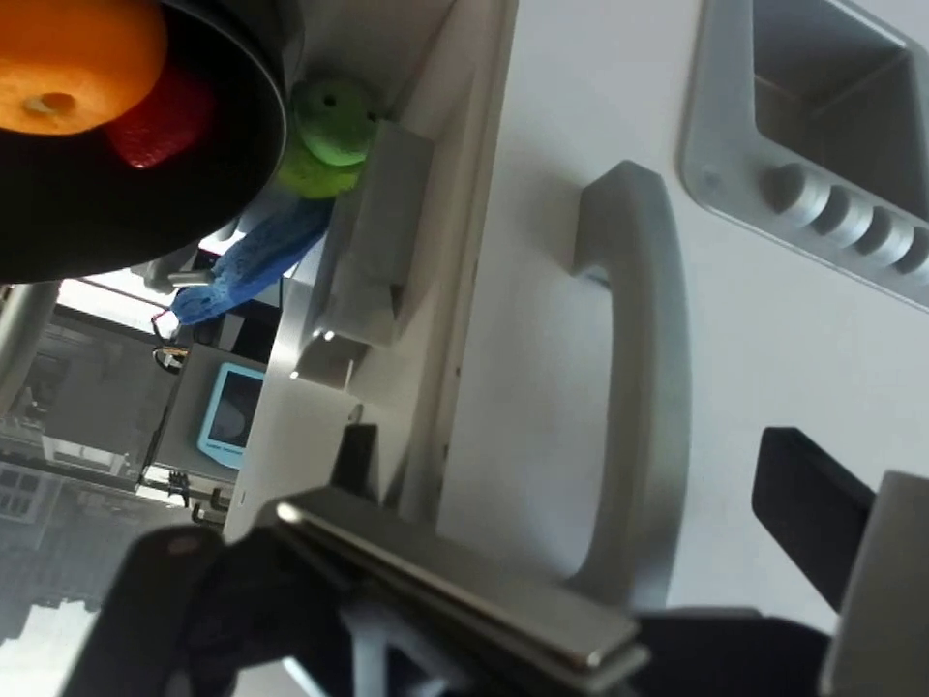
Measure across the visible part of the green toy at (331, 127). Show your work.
True size ~ 5.1 cm
Edge pixels: (318, 197), (341, 78)
Size in the image = sqrt((341 - 318)**2 + (197 - 78)**2) = 121 px
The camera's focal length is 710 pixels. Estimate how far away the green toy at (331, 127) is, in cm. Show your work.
Distance = focal length * true size / size in the image = 710 * 5.1 / 121 = 29.9 cm
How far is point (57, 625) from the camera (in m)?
3.45
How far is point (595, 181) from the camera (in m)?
0.19
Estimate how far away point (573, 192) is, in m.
0.19
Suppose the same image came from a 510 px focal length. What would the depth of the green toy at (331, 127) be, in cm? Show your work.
Distance = focal length * true size / size in the image = 510 * 5.1 / 121 = 21.5 cm
